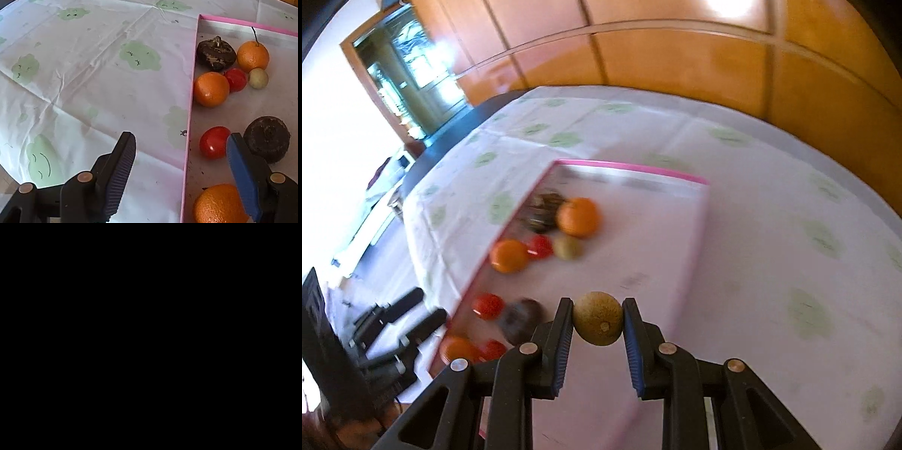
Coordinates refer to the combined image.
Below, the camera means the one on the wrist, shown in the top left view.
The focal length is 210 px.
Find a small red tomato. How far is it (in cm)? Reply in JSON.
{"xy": [235, 80], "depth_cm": 21.3}
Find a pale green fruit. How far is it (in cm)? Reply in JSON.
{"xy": [259, 78], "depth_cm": 22.0}
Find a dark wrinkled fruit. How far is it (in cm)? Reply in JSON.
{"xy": [216, 53], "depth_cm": 23.5}
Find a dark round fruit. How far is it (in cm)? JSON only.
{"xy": [267, 139], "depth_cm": 16.0}
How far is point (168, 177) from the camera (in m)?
0.156
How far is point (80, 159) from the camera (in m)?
0.157
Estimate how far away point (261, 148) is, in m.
0.156
